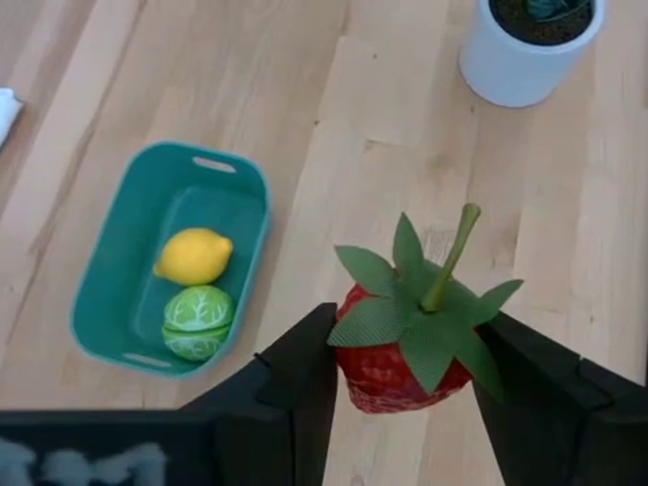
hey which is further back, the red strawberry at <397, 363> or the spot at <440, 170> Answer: The spot at <440, 170>
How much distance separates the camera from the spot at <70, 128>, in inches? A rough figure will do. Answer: Approx. 16 in
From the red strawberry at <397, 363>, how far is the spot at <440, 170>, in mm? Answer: Approx. 306 mm
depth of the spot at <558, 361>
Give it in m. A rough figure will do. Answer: Approx. 0.07 m
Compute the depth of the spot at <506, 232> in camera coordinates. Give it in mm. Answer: Approx. 348 mm
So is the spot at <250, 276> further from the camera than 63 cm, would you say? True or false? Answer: False
